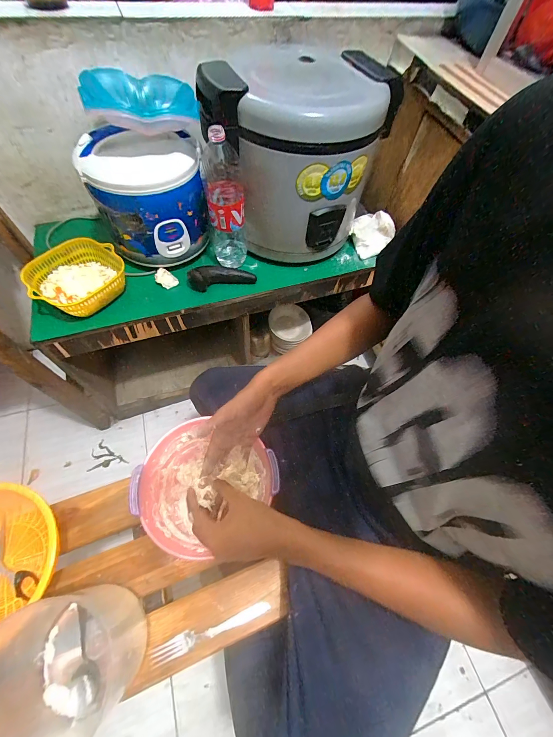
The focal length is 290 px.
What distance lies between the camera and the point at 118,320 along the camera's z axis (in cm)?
69.6

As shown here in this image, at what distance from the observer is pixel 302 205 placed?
0.656 meters

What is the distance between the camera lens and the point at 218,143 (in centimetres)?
55.0

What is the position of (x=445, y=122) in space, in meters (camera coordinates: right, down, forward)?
(0.402, -0.587, 0.702)

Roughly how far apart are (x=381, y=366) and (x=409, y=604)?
274 mm

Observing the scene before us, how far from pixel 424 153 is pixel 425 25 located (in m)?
0.335

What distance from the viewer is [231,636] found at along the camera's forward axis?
1.454 feet

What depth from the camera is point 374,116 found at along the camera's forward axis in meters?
0.584

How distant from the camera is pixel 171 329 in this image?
77.6 centimetres

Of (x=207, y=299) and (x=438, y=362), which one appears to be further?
(x=207, y=299)

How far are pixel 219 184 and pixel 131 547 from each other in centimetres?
71.2

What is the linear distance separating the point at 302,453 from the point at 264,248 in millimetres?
535

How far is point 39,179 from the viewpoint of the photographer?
0.748 meters

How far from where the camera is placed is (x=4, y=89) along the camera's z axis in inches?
23.80

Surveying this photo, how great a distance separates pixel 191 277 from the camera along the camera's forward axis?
745 mm

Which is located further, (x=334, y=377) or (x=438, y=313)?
(x=334, y=377)

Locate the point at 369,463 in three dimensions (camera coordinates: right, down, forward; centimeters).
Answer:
(13.1, 13.5, 41.6)

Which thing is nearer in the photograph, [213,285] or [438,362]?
[438,362]

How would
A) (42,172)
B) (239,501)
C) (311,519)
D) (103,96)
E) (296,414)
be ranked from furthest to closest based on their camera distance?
1. (42,172)
2. (103,96)
3. (296,414)
4. (311,519)
5. (239,501)

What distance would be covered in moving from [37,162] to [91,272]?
0.300 meters

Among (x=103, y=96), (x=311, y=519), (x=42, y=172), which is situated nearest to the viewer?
(x=311, y=519)

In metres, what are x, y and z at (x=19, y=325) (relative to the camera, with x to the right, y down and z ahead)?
(-0.925, -0.153, 1.060)

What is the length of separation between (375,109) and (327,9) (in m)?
0.365
